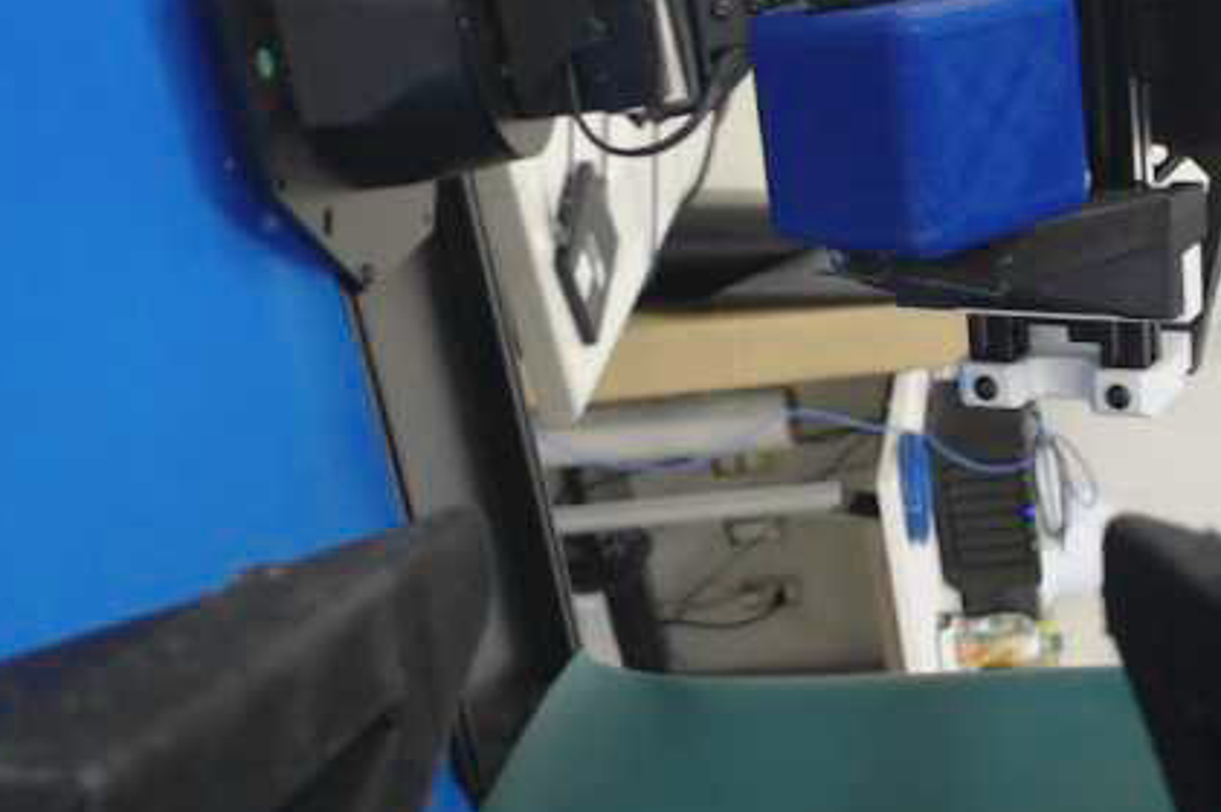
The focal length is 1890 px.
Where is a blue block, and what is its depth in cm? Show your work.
Location: (923, 129)
Edges: (767, 143), (1081, 104)
Apparent size = sqrt((1081 - 767)**2 + (143 - 104)**2) = 316 px
Physical size ~ 5.2 cm
Distance from the camera = focal length * physical size / apparent size = 1890 * 5.2 / 316 = 31.1 cm
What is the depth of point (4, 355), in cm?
55.9
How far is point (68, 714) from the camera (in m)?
0.10
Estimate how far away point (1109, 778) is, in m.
0.82
